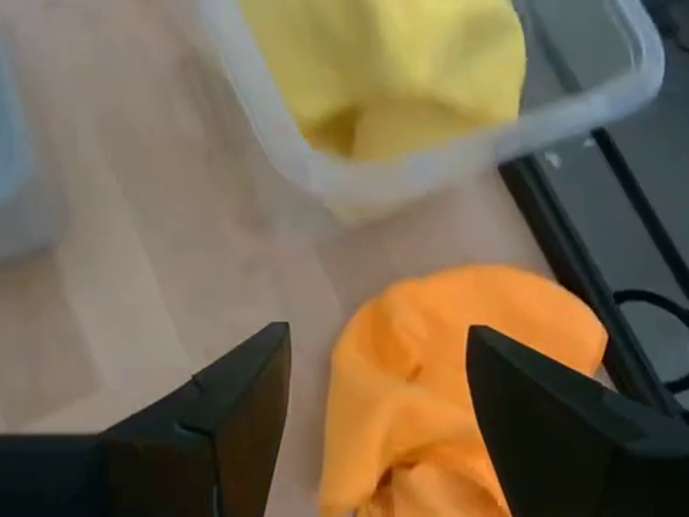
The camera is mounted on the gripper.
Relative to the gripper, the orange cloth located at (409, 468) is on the right.
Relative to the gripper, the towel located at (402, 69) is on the right.
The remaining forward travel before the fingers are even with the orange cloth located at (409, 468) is 7 centimeters.
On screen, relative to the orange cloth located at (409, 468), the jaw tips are higher.
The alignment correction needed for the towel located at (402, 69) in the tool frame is 2 centimeters right and 6 centimeters up.
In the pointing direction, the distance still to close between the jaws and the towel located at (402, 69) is 13 centimeters.
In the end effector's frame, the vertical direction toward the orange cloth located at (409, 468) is down.
